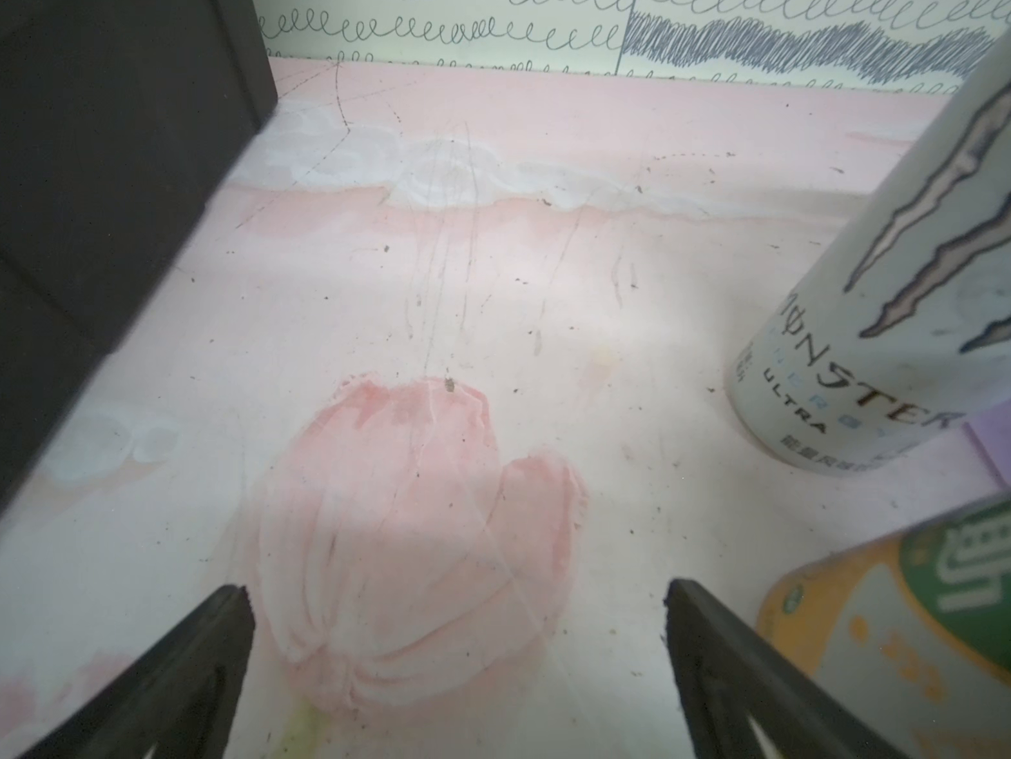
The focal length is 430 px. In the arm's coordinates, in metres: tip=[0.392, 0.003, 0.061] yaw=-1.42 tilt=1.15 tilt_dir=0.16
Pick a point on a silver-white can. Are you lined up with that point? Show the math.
Silver-white can: pixel (930, 253)
Spot straight below the gripper: (461, 643)
Gap right in the image ~ 0.110 m
Gap up in the image ~ 0.060 m
Image right, in the arm's axes = (cos(yaw), sin(yaw)) = (cos(-1.42), sin(-1.42)) = (0.150, -0.989)
Image up, in the arm's axes = (-sin(yaw), cos(yaw)) = (0.989, 0.150)
Move = gap right * image right + gap up * image up = 0.110 * (0.150, -0.989) + 0.060 * (0.989, 0.150) = (0.076, -0.100) m
New position = tip + move = (0.392, 0.003) + (0.076, -0.100) = (0.468, -0.097) m
Length of the move = sqrt(0.076**2 + (-0.100)**2) = 0.126 m
Lined up (within 0.02 m)? 0.126 >= 0.02, so no
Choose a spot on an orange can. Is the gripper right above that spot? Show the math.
Orange can: pixel (852, 641)
Spot straight below the gripper: (461, 643)
Gap right in the image ~ 0.085 m
Gap up in the image ~ -0.006 m
Image right, in the arm's axes = (cos(yaw), sin(yaw)) = (cos(-1.42), sin(-1.42)) = (0.150, -0.989)
Image up, in the arm's axes = (-sin(yaw), cos(yaw)) = (0.989, 0.150)
Move = gap right * image right + gap up * image up = 0.085 * (0.150, -0.989) + (-0.006) * (0.989, 0.150) = (0.007, -0.085) m
New position = tip + move = (0.392, 0.003) + (0.007, -0.085) = (0.399, -0.082) m
Length of the move = sqrt(0.007**2 + (-0.085)**2) = 0.085 m
Lined up (within 0.02 m)? 0.085 >= 0.02, so no
